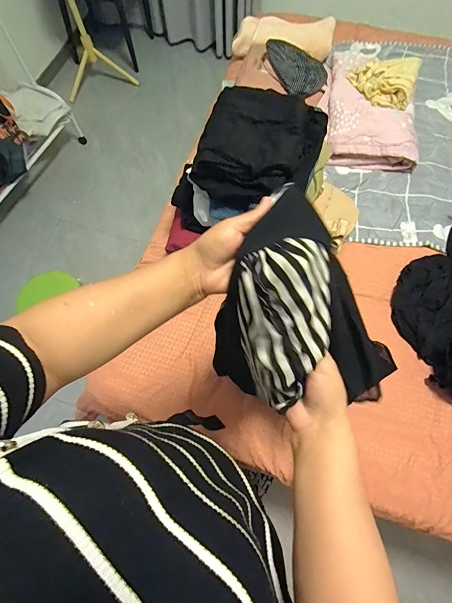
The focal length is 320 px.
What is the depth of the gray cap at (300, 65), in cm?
106.8
